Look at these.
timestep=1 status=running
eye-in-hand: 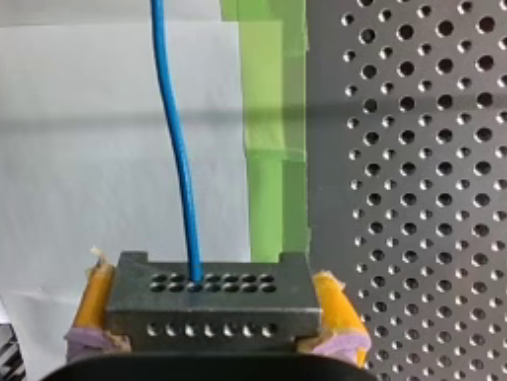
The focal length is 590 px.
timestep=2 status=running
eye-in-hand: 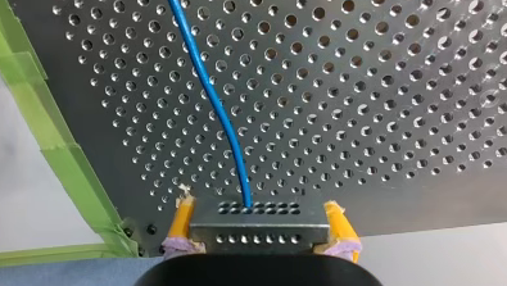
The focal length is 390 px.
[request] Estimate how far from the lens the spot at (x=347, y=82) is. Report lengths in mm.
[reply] 297 millimeters
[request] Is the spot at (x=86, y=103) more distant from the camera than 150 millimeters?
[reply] Yes
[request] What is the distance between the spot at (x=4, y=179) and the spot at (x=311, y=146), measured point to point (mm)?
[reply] 320 millimeters
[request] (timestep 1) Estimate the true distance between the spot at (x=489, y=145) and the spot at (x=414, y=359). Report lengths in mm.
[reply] 164 millimeters
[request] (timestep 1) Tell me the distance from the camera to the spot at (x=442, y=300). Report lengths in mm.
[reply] 396 millimeters
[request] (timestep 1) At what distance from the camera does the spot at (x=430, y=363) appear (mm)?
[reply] 417 millimeters
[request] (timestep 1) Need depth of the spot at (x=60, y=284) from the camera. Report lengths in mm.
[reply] 522 millimeters
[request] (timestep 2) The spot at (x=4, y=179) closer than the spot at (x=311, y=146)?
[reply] No
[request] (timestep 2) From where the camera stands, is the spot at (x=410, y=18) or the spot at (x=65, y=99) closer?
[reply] The spot at (x=410, y=18)
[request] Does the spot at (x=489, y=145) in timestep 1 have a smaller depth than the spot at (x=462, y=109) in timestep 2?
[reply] No
